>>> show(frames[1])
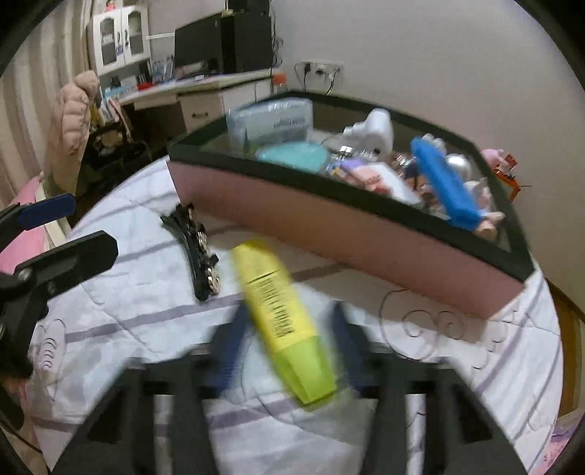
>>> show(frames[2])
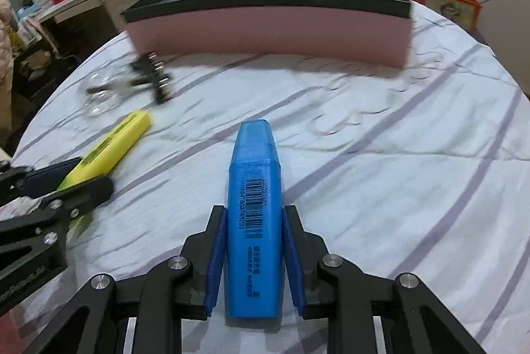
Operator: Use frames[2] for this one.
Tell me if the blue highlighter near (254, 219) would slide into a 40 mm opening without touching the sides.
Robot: Yes.
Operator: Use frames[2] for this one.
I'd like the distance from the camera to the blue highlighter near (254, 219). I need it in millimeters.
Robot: 108 mm.
